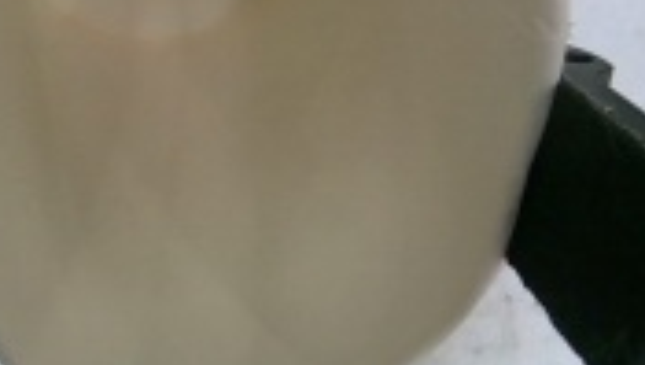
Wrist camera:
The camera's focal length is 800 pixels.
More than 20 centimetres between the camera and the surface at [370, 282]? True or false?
False.
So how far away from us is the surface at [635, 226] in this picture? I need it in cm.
In camera coordinates, the surface at [635, 226] has a depth of 8.5 centimetres.
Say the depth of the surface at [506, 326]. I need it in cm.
In camera coordinates, the surface at [506, 326] has a depth of 23.3 centimetres.
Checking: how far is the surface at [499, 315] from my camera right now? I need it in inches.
Looking through the camera, the surface at [499, 315] is about 9.2 inches away.
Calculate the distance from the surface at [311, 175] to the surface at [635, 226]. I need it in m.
The estimated distance from the surface at [635, 226] to the surface at [311, 175] is 0.051 metres.
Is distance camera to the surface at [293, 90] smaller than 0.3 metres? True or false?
True.
